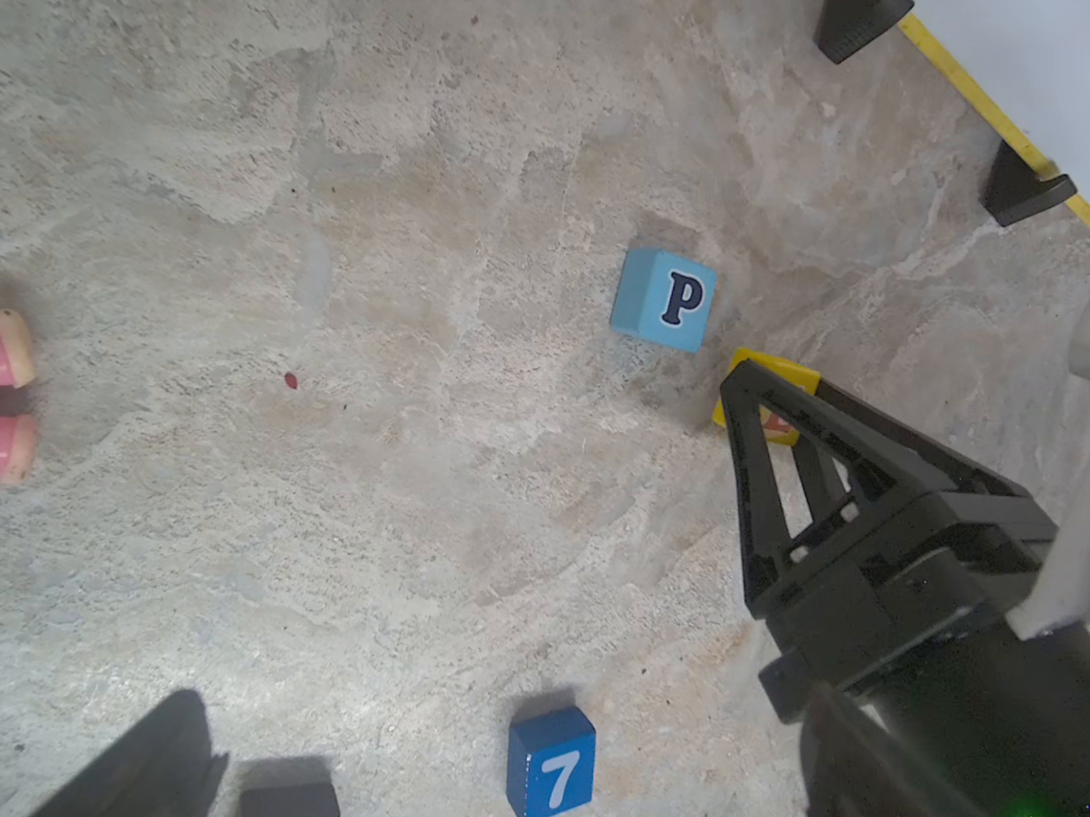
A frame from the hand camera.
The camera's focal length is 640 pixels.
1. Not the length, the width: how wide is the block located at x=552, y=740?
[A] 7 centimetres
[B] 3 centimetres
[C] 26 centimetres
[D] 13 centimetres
B
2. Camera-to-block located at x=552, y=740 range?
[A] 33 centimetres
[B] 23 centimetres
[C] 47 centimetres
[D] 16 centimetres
B
